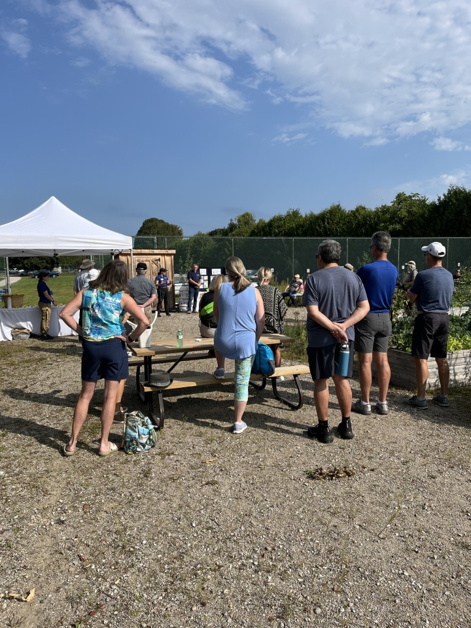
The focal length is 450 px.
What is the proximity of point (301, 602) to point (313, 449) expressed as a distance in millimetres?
1799

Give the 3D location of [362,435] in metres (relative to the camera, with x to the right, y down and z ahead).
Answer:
(1.21, 1.16, 4.26)

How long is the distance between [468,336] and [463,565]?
4.31m

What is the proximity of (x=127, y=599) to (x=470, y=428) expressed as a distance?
364 centimetres

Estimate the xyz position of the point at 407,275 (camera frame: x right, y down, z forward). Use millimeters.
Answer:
(4460, -990, 11539)

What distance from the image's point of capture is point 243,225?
70438 mm

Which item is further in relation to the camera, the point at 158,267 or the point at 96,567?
the point at 158,267

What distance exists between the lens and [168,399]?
540cm

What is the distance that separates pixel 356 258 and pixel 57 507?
61.1 ft

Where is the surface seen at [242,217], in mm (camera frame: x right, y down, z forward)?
(1096, -15401, 71188)

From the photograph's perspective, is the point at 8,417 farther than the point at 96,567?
Yes

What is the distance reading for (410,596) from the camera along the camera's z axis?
7.38 feet

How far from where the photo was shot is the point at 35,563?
253cm

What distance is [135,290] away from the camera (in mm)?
6828

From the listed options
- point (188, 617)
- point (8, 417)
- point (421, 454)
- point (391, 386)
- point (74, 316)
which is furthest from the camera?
point (74, 316)

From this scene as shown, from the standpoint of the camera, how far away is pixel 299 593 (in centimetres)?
229

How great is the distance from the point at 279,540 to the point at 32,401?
3935 mm

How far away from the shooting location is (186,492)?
3.29 m

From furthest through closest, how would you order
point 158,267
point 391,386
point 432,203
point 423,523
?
point 432,203
point 158,267
point 391,386
point 423,523

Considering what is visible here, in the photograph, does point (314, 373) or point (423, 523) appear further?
point (314, 373)

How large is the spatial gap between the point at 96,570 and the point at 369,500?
185cm

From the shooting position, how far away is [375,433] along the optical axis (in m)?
4.31

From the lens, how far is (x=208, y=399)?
17.9 ft
